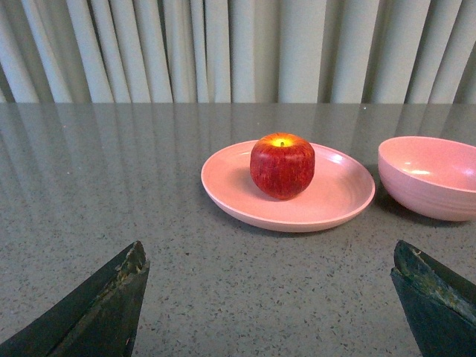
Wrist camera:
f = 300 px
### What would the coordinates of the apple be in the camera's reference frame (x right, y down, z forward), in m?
(0.044, -0.021, 0.298)

